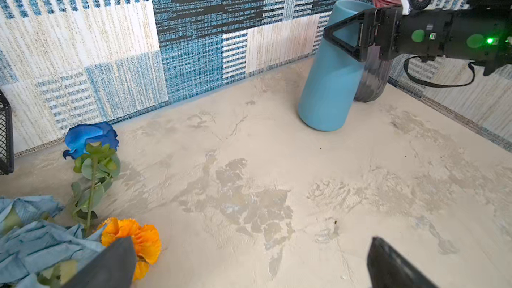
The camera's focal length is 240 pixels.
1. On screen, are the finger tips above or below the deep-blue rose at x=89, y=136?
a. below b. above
a
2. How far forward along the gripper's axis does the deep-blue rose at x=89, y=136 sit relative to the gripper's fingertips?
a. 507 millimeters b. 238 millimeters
b
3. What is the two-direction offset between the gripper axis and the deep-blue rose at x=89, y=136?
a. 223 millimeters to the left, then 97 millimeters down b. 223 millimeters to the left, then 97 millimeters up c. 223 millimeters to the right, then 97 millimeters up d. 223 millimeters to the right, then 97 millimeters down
a
